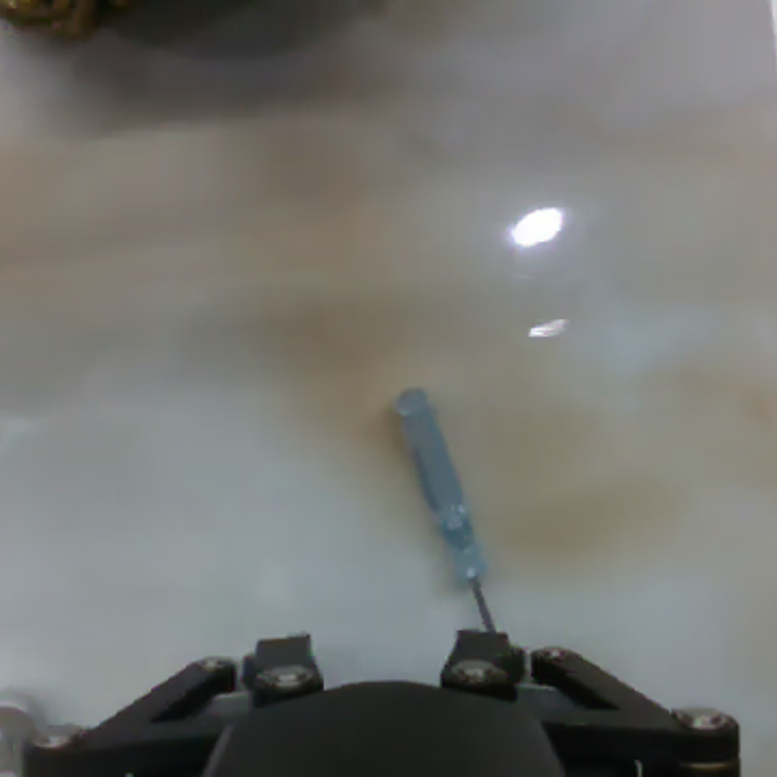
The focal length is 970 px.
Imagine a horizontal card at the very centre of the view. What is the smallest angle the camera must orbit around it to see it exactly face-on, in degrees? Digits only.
12

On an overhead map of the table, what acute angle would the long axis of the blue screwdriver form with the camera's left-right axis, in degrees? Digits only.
70

